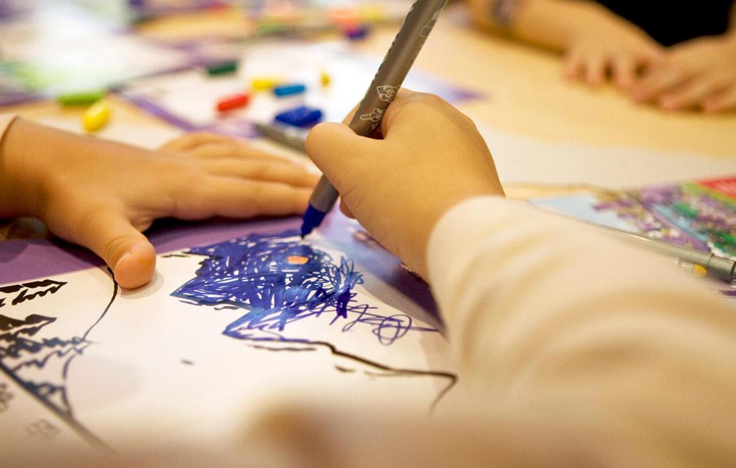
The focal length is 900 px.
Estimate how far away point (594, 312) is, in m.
0.27
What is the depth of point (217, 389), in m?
0.29
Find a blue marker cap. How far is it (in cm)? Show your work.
Position in the image: (299, 117)
Edges: (273, 118), (321, 115)
Size in pixels = √((321 − 273)² + (118 − 115)²) = 48 px
Actual size ≈ 2.6 cm
Distance from the camera = focal length × actual size / size in pixels = 900 × 2.6 / 48 = 48.8 cm
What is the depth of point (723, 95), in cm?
57.8
